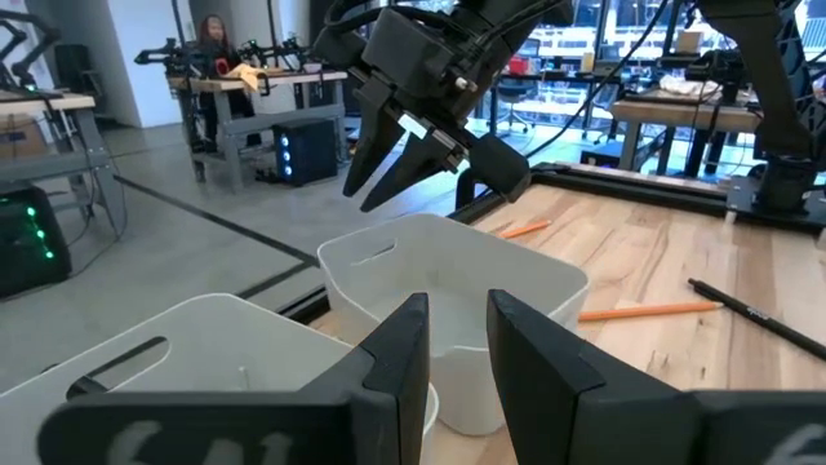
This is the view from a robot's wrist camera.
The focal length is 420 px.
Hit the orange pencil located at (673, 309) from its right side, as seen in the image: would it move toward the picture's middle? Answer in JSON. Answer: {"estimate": "yes"}
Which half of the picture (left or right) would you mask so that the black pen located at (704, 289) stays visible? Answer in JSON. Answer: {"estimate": "left"}
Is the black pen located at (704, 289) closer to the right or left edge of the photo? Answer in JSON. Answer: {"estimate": "right"}
